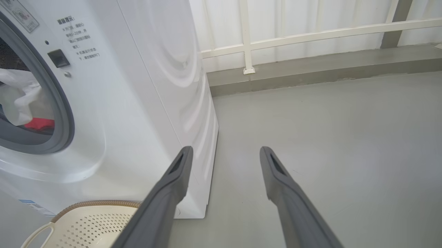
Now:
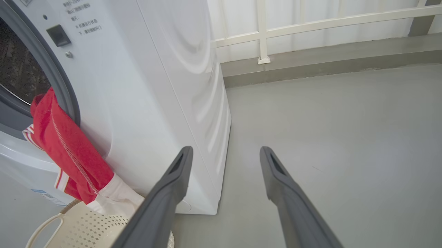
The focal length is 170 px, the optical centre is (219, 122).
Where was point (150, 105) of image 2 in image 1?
[141, 119]
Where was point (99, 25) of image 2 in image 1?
[98, 53]
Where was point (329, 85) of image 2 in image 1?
[309, 94]
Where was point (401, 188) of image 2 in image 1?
[371, 188]
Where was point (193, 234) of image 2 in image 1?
[182, 238]
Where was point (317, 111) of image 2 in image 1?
[298, 118]
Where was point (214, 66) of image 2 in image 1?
[201, 77]
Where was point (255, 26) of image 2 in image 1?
[240, 38]
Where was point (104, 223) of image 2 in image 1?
[94, 231]
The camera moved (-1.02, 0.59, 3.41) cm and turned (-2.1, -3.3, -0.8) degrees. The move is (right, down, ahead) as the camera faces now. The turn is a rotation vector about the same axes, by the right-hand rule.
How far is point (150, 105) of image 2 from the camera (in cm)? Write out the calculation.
In image 1: (141, 119)
Lens distortion: small
Corrected for the turn = (141, 119) rotated by (2.1, 3.3, 0.8) degrees = (153, 112)
Shift in y = 112 − 105 = 7 px, too small to triangulate
Depth ≈ 21.7 cm
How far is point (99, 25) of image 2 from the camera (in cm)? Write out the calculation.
In image 1: (98, 53)
Lens distortion: small
Corrected for the turn = (98, 53) rotated by (2.1, 3.3, 0.8) degrees = (111, 47)
Shift in y = 47 − 25 = 22 px
Pixels from centre = 47 − 122 = -75 px
Depth = (focal length × move down − pixels from centre × move ahead) / shift = (170 × 0.59 − (-75) × 3.41) / 22 = (100.3 − (-255.75)) / 22 = 356.05 / 22 = 16.2 cm
